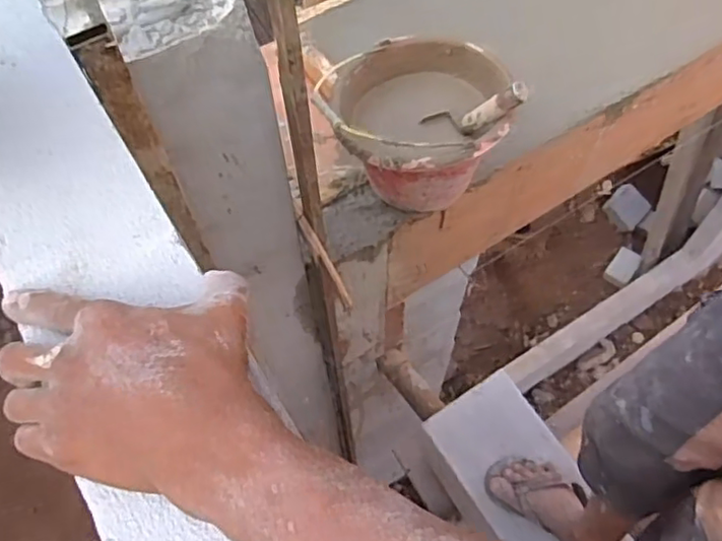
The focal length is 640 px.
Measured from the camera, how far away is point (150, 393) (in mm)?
271

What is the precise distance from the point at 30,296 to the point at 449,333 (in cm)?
160.8

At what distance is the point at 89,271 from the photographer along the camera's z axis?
14.14 inches

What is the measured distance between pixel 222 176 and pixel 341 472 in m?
0.61

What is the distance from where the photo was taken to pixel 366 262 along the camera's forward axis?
1.17 m

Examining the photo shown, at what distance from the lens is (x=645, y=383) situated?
0.69m

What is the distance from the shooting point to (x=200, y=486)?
26.0 cm

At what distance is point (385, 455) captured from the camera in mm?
2226

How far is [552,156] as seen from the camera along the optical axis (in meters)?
1.31

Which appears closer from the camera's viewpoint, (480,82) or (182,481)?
(182,481)

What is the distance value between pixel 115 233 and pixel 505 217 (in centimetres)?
111.9

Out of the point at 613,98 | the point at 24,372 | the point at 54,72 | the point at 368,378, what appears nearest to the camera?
the point at 24,372

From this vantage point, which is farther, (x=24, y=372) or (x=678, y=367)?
(x=678, y=367)

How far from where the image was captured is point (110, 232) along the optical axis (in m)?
0.37

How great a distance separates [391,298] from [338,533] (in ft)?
3.77

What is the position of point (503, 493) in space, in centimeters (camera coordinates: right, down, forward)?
(25.9, 40.7, 115.6)

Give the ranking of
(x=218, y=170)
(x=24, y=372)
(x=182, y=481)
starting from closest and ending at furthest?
(x=182, y=481), (x=24, y=372), (x=218, y=170)

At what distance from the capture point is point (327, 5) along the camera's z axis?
1469 millimetres

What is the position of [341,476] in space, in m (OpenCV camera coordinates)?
(-0.007, 0.077, 0.238)

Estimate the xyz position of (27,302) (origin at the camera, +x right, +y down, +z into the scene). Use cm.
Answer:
(-17.3, 1.7, 33.3)

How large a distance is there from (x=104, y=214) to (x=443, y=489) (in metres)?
1.17

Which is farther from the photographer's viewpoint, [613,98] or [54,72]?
[613,98]

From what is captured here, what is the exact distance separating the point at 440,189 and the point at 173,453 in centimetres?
87.9
